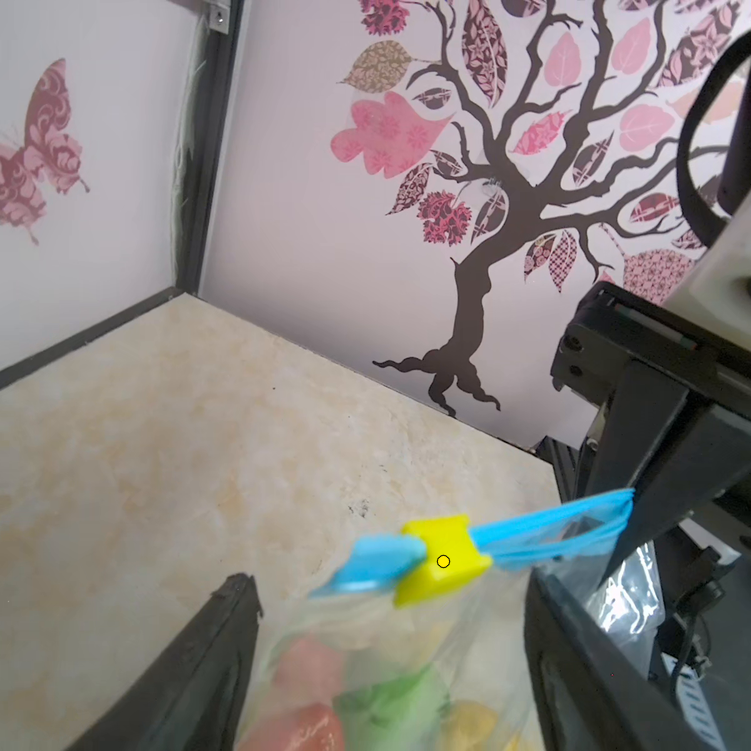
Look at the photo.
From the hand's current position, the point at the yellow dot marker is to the right.
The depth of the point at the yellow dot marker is 3 in.
